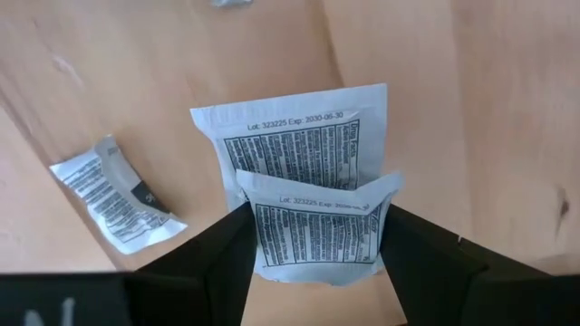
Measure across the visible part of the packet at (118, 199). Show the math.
Real size ≈ 5.3 cm
Opposite edges: (81, 154), (155, 243)
Apparent size = √((155 − 81)² + (243 − 154)²) = 116 px
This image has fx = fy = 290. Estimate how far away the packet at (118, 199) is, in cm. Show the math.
Depth = focal length × real size / apparent size = 290 × 5.3 / 116 = 13.2 cm
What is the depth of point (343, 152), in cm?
9.3
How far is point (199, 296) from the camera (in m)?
0.055
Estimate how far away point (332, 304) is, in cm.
16.8
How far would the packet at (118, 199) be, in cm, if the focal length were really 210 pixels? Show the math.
Depth = focal length × real size / apparent size = 210 × 5.3 / 116 = 9.6 cm
